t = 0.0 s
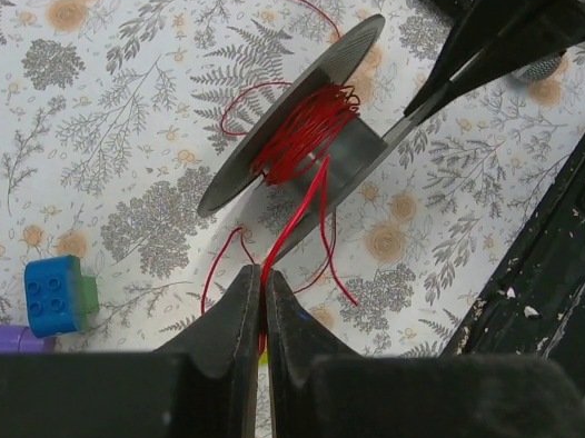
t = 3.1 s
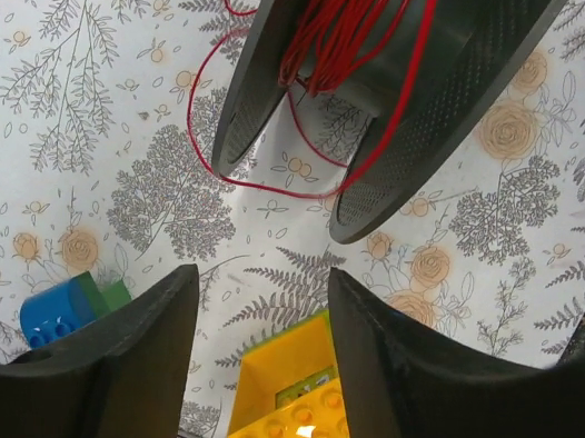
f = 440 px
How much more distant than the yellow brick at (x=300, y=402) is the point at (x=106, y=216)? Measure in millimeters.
95 mm
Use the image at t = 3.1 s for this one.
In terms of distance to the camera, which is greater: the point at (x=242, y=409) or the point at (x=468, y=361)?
The point at (x=242, y=409)
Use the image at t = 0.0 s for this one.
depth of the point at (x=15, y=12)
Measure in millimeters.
442 mm
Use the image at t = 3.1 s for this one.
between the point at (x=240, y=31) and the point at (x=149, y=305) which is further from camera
The point at (x=240, y=31)
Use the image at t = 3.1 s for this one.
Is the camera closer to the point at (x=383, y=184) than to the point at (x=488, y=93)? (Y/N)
N
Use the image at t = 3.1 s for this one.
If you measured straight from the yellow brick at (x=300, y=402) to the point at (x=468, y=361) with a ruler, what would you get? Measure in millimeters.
150 mm
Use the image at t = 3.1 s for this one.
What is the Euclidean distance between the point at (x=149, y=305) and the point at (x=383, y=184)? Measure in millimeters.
100 mm
